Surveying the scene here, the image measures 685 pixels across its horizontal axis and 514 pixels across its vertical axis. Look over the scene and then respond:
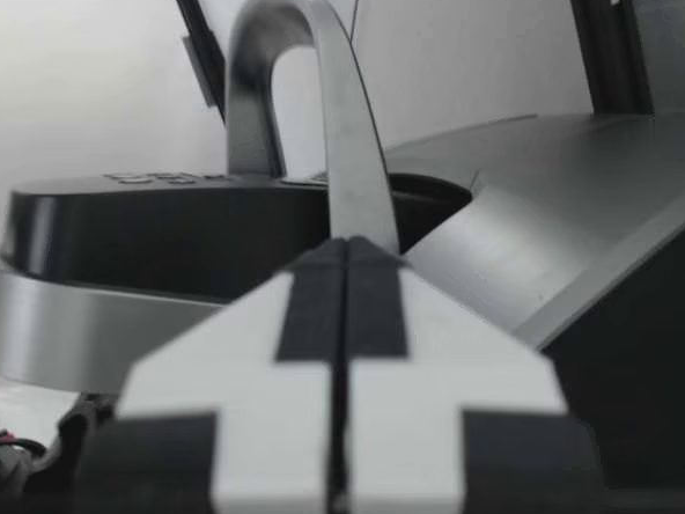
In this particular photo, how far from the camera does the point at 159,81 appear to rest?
30.77 inches

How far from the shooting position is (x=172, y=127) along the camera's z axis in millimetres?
805

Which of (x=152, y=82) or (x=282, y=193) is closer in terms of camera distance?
(x=282, y=193)

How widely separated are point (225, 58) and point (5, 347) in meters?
0.569

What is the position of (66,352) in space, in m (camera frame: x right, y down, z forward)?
(-0.081, 0.028, 0.216)

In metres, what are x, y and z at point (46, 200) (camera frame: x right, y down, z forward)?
(-0.089, -0.017, 0.220)

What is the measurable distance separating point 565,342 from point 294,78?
503mm

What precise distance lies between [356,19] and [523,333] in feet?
1.310

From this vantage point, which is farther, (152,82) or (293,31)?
(152,82)

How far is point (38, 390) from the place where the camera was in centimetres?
99.8

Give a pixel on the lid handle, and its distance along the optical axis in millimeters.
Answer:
(347,124), 237 millimeters

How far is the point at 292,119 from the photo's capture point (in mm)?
701

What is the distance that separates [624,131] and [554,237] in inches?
4.15

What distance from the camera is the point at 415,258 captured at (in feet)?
0.790

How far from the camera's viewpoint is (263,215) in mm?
245

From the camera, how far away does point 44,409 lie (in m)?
0.951

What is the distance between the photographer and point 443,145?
337 millimetres

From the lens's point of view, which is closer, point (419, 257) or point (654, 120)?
point (419, 257)
